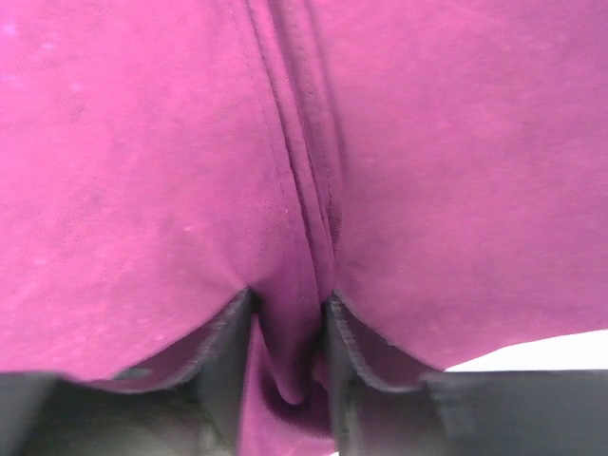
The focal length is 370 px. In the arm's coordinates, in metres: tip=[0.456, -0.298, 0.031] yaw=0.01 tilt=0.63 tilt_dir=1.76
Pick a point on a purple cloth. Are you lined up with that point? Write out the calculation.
Purple cloth: at (402, 156)
Going straight down, the gripper lands at: (289, 292)
Gap right in the image ≈ 0.041 m
Gap up in the image ≈ 0.055 m
Image right, in the arm's axes = (cos(yaw), sin(yaw)) = (cos(0.01), sin(0.01)) = (1.000, 0.010)
Image up, in the arm's axes = (-sin(yaw), cos(yaw)) = (-0.010, 1.000)
Move = gap right × image right + gap up × image up = 0.041 × (1.000, 0.010) + 0.055 × (-0.010, 1.000) = (0.040, 0.055) m
New position = tip + move = (0.456, -0.298) + (0.040, 0.055) = (0.496, -0.243) m
Distance to move = √(0.040² + 0.055²) = 0.068 m
Lined up (within 0.02 m)? 0.068 ≥ 0.02, so no
